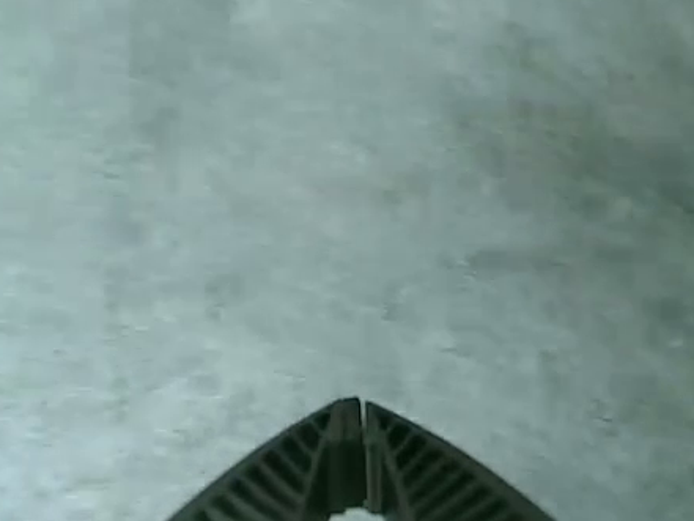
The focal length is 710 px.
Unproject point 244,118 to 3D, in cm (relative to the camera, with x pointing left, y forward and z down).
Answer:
(3.5, 25.0, -4.8)

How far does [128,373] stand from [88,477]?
0.124ft

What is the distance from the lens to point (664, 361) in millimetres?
225

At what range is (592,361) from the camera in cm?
22.9

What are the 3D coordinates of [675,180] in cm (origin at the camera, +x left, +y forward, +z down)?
(-10.7, 22.7, -2.6)

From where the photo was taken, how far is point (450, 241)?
0.24 m

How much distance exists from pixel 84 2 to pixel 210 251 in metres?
0.10

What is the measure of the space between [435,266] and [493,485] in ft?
0.46

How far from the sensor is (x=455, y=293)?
0.24 meters

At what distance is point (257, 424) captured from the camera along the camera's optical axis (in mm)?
245

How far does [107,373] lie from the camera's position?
250mm

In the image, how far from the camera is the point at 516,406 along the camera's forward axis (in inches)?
9.12

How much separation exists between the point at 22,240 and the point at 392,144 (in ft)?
0.43

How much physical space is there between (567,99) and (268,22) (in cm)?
10.4

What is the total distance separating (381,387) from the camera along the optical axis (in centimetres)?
23.9

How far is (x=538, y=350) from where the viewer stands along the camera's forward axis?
0.760 feet

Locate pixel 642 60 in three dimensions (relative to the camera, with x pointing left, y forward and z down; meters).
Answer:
(-0.097, 0.231, -0.065)

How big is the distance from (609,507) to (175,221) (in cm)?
17.5
